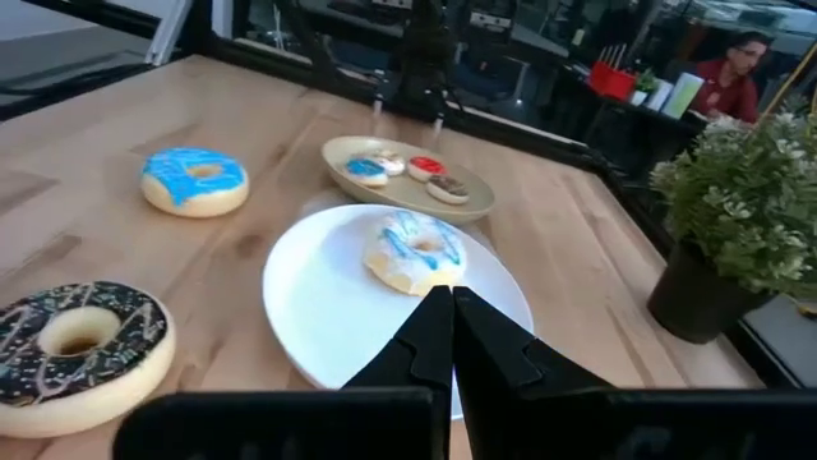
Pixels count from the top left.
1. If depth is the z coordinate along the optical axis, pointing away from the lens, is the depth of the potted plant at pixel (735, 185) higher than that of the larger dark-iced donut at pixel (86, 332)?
yes
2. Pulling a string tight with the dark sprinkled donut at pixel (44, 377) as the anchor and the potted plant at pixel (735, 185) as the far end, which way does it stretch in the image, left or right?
right
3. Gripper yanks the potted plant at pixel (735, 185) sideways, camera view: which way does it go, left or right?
left
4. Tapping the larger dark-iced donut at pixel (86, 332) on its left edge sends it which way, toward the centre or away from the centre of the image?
toward the centre
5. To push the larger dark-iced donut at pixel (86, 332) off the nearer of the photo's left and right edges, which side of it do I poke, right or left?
right
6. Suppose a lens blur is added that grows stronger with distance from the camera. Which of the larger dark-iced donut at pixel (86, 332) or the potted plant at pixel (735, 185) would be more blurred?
the potted plant
